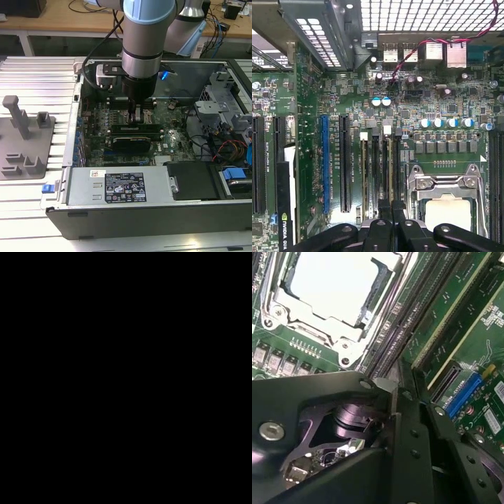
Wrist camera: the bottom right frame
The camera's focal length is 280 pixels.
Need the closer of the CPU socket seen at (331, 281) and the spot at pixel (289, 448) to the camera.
spot at pixel (289, 448)
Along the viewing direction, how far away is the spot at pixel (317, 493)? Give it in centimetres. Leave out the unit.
6.6
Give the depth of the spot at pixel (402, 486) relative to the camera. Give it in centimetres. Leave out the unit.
7.0
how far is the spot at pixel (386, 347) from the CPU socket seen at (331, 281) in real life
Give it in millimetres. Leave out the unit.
54
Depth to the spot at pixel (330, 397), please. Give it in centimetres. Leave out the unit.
10.0
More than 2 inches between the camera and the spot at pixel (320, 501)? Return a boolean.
true
